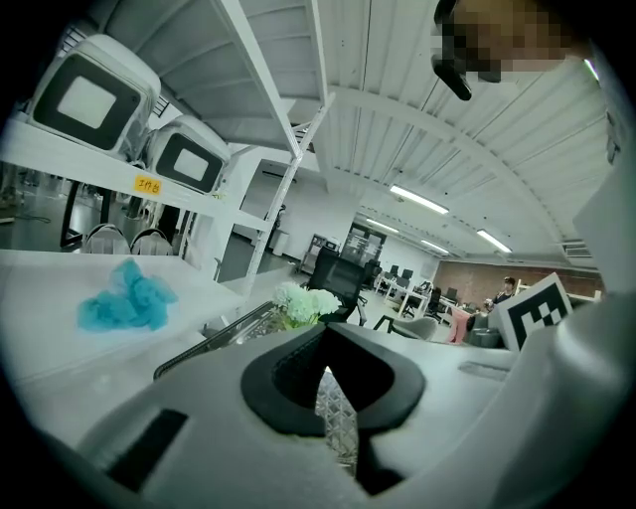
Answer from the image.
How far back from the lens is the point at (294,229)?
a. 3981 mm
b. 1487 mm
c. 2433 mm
a. 3981 mm
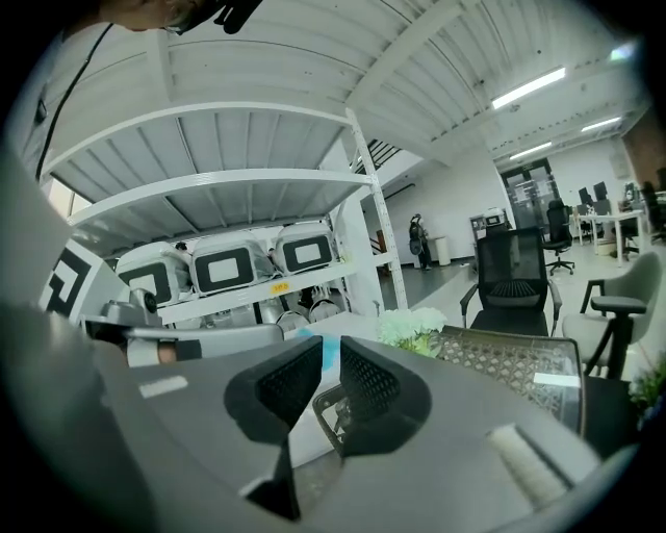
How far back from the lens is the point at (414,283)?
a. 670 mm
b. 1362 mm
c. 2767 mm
c. 2767 mm
